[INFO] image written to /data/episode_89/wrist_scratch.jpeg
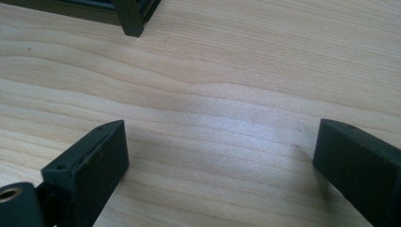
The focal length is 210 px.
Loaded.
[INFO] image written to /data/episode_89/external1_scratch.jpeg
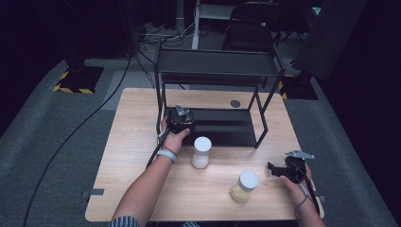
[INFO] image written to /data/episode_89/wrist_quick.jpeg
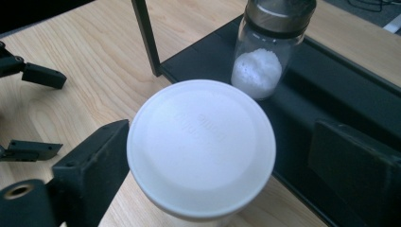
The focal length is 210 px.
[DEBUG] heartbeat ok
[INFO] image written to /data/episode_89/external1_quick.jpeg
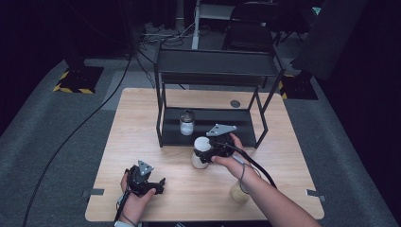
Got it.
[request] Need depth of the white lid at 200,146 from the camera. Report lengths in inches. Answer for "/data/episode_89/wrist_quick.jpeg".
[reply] 3.6 in.
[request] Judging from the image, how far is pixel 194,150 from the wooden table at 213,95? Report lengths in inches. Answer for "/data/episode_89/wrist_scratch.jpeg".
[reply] 0.9 in.
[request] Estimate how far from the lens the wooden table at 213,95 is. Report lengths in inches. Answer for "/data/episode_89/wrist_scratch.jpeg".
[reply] 3.0 in.
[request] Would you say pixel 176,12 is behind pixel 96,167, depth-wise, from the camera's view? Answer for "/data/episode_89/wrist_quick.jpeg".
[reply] Yes.
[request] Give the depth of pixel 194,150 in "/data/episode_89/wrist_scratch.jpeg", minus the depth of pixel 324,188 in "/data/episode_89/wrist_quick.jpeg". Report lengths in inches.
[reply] -5.1 in.
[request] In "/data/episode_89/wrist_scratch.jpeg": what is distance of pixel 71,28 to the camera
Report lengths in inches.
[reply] 3.6 in.
